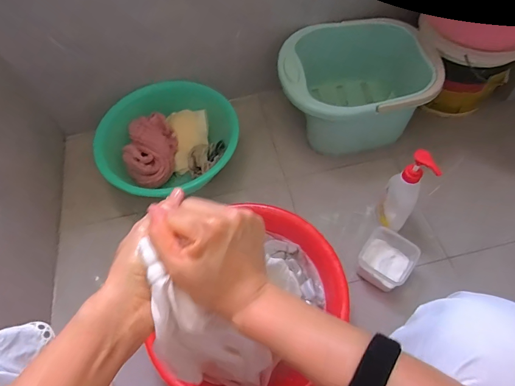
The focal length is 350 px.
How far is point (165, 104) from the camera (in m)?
0.852
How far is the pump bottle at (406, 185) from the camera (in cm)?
75.3
